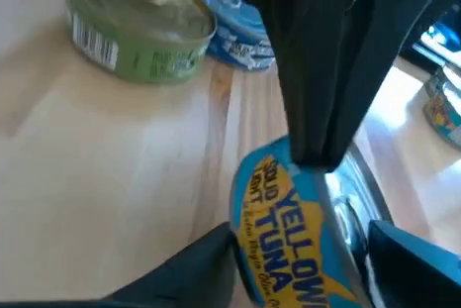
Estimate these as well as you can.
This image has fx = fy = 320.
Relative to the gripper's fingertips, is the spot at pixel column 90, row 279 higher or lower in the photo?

lower

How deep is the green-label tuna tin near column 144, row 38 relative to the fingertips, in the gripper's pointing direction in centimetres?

9.2

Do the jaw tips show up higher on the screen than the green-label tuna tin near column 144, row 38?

no

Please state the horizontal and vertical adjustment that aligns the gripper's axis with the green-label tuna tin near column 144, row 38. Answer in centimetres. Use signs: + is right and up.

[-8.2, +6.6]

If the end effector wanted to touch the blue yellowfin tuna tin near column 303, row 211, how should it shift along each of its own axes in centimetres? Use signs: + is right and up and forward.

[-0.4, +2.0, -2.3]

